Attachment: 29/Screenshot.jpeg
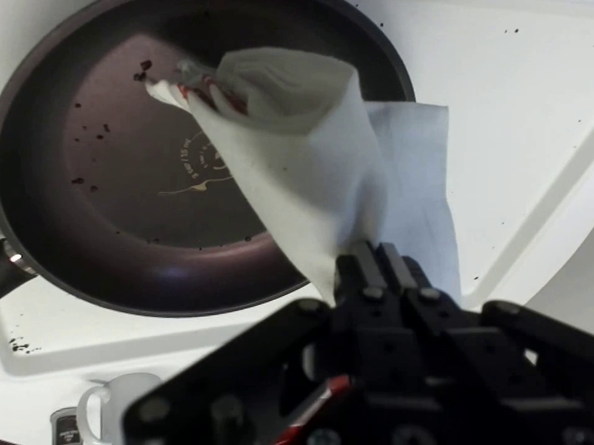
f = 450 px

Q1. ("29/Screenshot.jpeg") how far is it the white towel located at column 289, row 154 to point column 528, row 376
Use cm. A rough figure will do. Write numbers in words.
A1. Ten centimetres.

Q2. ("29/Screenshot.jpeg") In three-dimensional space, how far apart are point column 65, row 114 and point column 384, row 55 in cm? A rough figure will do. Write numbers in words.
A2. Twenty-two centimetres.

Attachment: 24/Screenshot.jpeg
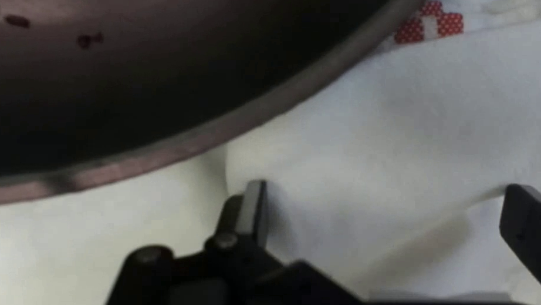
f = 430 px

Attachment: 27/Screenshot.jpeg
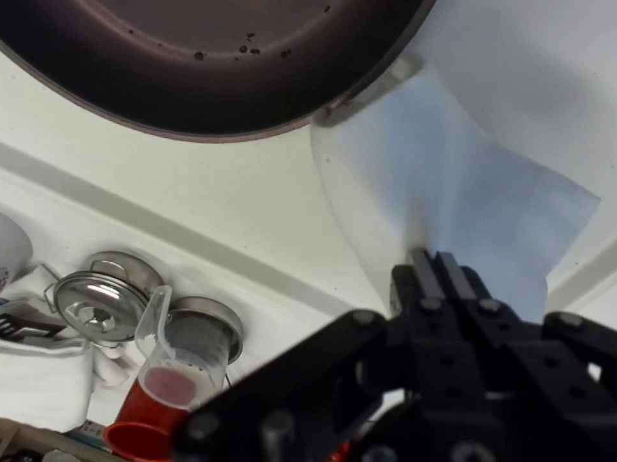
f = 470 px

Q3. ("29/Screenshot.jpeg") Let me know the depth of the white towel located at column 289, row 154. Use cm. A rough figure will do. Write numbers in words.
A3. Fifteen centimetres.

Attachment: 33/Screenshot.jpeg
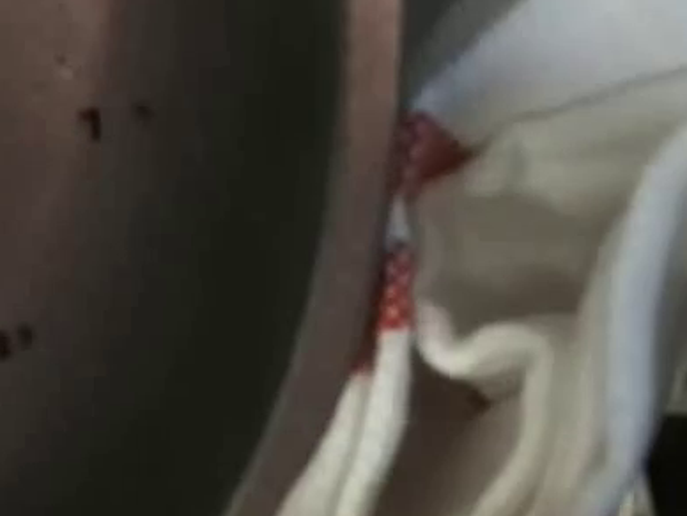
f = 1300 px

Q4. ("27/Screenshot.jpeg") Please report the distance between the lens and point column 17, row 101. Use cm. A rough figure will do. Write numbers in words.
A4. Forty centimetres.

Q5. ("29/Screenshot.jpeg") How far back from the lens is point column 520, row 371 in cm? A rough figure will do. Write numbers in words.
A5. Nine centimetres.

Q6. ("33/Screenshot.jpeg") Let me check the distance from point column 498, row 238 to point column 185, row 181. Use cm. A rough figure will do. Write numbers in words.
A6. Five centimetres.

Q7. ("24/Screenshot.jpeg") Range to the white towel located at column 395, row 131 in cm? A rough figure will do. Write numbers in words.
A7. Fifteen centimetres.

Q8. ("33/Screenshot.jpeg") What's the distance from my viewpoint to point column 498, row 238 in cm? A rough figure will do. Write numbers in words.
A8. Fifteen centimetres.

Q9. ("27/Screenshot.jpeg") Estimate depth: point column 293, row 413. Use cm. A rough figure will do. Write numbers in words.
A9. Nine centimetres.

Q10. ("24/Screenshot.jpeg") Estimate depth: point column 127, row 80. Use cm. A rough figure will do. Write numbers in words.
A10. Fourteen centimetres.

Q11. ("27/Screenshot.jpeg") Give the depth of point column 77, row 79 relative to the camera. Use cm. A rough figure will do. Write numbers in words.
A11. Thirty-four centimetres.

